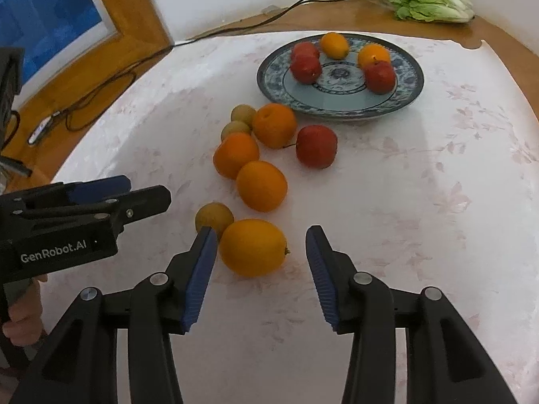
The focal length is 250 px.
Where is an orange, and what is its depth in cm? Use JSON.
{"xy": [261, 182], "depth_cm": 15.1}
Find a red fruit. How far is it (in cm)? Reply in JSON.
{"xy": [316, 144], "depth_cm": 16.2}
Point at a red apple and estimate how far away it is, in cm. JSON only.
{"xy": [305, 66], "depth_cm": 22.2}
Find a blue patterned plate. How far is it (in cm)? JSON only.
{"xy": [340, 94], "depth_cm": 22.1}
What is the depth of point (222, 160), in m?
0.173
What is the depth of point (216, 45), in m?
0.397
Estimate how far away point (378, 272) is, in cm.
12.4
